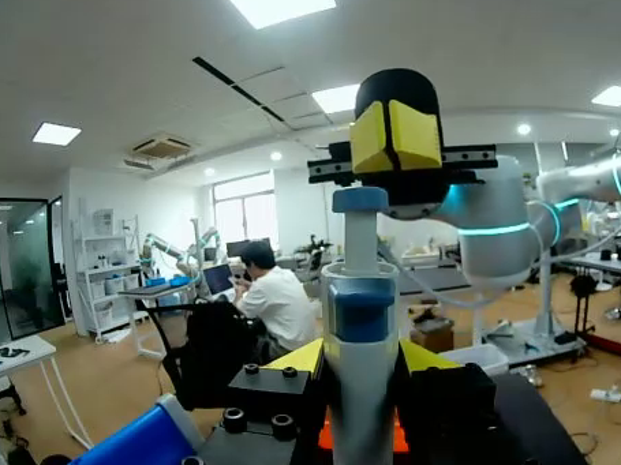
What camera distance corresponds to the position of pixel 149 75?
1960 mm

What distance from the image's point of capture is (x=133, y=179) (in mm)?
4556

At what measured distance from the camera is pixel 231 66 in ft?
6.993

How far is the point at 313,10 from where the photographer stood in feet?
4.837

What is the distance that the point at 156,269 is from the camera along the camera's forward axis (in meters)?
3.233

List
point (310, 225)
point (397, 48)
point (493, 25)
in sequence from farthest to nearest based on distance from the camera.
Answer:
point (310, 225)
point (397, 48)
point (493, 25)

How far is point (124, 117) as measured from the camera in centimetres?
257.0

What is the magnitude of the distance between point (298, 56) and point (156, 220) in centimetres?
426.5

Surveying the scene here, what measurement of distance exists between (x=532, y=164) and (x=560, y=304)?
328.9 cm

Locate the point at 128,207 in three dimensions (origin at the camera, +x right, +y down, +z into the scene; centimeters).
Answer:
(-326.0, -42.6, 441.8)

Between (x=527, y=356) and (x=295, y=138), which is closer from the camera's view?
(x=527, y=356)

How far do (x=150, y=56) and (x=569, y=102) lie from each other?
481.2cm

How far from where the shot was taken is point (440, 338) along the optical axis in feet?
6.730

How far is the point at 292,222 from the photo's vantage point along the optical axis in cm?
569.7

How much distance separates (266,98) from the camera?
9.421 ft

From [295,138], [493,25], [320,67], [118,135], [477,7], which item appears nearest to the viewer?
[477,7]

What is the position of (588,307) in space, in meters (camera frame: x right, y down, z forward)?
(3.141, 0.895, 2.087)

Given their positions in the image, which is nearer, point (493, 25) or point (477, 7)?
point (477, 7)

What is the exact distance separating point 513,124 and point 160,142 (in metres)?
5.184

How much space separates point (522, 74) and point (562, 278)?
134.47 inches

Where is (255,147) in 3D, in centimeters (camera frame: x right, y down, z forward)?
(-85.9, -127.6, 425.2)

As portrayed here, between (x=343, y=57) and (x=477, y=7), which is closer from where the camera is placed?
(x=477, y=7)

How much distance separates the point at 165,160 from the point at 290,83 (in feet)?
9.845
